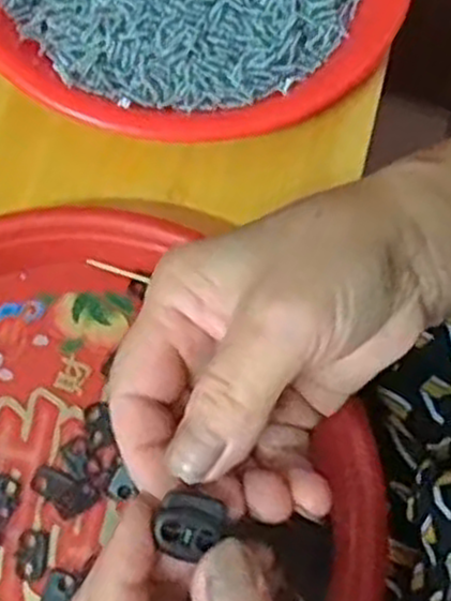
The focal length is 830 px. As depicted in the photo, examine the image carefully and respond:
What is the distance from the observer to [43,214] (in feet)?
1.13

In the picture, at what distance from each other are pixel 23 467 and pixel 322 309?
16.8 centimetres

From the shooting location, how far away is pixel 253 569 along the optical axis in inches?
9.36

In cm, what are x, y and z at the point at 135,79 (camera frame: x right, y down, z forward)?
(-4.1, -10.2, 37.2)

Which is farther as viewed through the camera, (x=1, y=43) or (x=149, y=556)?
(x=1, y=43)

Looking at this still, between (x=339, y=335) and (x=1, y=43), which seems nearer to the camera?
(x=339, y=335)

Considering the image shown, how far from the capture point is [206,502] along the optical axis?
240 millimetres

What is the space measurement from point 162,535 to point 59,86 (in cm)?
21.5

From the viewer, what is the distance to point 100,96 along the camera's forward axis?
1.213 ft

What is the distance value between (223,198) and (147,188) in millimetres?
36

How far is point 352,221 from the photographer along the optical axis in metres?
0.24

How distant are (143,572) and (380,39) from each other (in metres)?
0.27

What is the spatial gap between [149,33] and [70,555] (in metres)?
0.23

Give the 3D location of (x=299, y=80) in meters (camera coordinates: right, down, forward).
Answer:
(0.035, -0.104, 0.385)

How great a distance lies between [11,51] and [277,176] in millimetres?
138

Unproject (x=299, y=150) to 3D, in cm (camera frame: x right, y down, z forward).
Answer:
(3.5, -7.2, 39.5)

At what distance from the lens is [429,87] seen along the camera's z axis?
98.2 cm

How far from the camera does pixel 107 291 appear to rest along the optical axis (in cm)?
36.2

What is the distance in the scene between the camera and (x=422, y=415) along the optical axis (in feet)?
1.21

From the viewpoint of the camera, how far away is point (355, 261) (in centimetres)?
23.7
